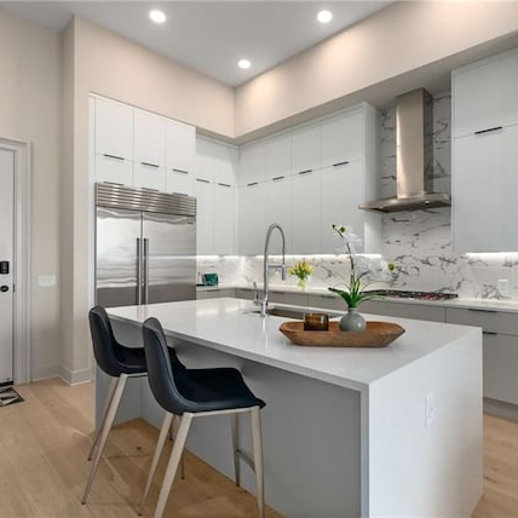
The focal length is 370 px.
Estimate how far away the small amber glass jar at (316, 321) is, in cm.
167.3
